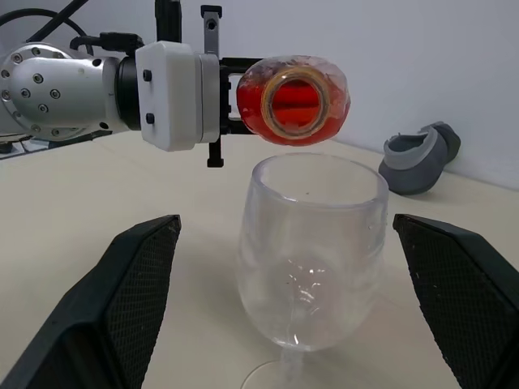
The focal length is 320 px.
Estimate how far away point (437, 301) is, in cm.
7.9
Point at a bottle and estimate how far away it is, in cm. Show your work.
Pixel: (293, 99)
Opposite edges: (237, 100), (349, 100)
Size in the image = 349 − 237 = 112 px
True size ≈ 5.8 cm
Depth = focal length × true size ÷ size in the image = 320 × 5.8 ÷ 112 = 16.6 cm
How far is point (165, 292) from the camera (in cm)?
8.9
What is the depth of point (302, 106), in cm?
15.3
